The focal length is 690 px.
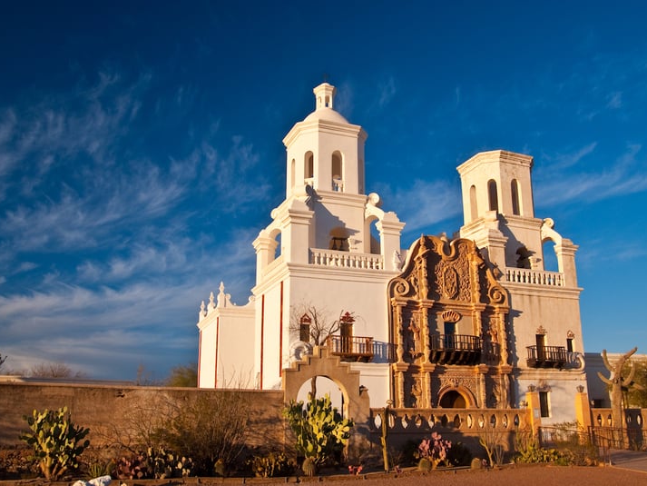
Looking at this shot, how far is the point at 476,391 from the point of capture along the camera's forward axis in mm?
29713

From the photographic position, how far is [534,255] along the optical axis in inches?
1375

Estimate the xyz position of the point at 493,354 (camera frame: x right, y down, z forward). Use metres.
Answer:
(7.51, 4.94, 30.51)

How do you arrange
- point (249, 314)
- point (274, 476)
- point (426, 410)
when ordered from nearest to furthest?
point (274, 476)
point (426, 410)
point (249, 314)

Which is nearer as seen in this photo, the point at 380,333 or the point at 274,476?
the point at 274,476

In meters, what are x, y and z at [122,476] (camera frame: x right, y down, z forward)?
(-4.73, 5.50, 16.28)

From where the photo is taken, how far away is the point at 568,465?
2018cm

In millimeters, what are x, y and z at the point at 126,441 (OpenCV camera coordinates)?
(-5304, 5353, 18611)

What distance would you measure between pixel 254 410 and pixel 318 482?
359 cm

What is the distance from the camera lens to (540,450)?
2095cm

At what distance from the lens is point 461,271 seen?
103 ft

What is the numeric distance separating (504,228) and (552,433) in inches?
488

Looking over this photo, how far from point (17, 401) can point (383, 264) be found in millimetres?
16164

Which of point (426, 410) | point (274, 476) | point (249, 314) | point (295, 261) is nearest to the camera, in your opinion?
point (274, 476)

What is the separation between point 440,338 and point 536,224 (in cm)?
969

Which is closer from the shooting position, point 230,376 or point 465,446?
point 465,446

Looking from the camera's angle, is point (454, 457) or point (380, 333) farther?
point (380, 333)

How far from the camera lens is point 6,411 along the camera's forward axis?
18043 mm

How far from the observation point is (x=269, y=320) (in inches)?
1194

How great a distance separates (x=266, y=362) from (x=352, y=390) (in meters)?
10.5

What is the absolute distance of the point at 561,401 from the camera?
31.5 m

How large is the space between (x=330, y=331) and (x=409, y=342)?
373 centimetres

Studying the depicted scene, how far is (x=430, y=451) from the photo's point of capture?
1996 cm
